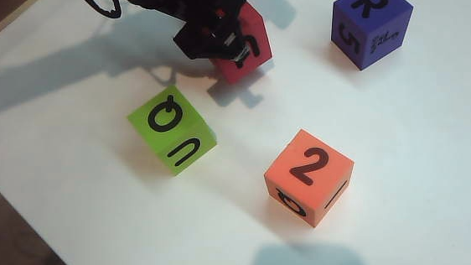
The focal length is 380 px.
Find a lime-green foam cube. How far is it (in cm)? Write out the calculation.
Location: (168, 122)
Edges: (151, 100), (196, 159)
Size in the image = sqrt((196 - 151)**2 + (159 - 100)**2) = 74 px
True size ~ 6.7 cm
Depth = focal length * true size / size in the image = 380 * 6.7 / 74 = 34.4 cm
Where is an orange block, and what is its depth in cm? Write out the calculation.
Location: (309, 174)
Edges: (286, 206), (329, 147)
Size in the image = sqrt((329 - 286)**2 + (206 - 147)**2) = 73 px
True size ~ 6.2 cm
Depth = focal length * true size / size in the image = 380 * 6.2 / 73 = 32.3 cm
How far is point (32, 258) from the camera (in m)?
1.165
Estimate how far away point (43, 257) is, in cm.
116.5
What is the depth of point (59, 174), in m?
0.385
